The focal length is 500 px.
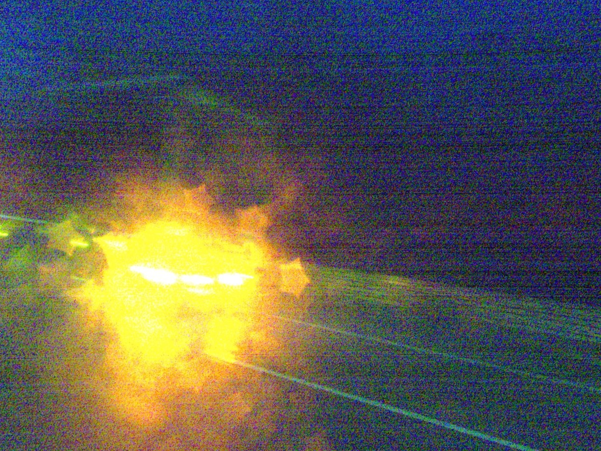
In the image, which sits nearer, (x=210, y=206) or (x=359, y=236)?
(x=210, y=206)

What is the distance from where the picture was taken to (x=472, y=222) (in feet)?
74.2

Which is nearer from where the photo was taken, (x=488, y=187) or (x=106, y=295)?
(x=106, y=295)

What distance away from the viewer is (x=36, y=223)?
34.7ft

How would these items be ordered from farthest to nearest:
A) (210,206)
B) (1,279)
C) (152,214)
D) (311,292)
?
(311,292) > (1,279) > (152,214) > (210,206)

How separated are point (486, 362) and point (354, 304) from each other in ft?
18.5

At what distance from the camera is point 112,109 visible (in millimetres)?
9509

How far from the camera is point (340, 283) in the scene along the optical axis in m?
13.7

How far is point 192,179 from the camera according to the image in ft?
26.6

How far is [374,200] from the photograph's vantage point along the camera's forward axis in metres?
22.4

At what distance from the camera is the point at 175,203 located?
795 cm

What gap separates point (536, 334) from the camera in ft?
35.9

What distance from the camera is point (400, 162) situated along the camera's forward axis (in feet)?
75.0

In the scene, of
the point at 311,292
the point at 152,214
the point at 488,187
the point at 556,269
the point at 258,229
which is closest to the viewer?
the point at 152,214

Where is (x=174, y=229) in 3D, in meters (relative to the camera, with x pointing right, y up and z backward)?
(-2.04, -0.07, -8.30)

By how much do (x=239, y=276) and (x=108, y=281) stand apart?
2381 millimetres

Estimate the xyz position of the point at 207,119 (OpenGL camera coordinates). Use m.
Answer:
(-1.45, 1.59, -8.08)

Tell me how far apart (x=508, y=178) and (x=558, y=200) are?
2333mm

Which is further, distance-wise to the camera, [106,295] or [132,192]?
[106,295]

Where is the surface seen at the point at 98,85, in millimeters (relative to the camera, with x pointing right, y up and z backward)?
(-3757, 2504, -9754)

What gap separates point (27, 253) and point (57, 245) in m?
1.45

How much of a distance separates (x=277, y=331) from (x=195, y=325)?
54.0 inches

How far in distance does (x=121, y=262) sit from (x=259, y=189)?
290cm
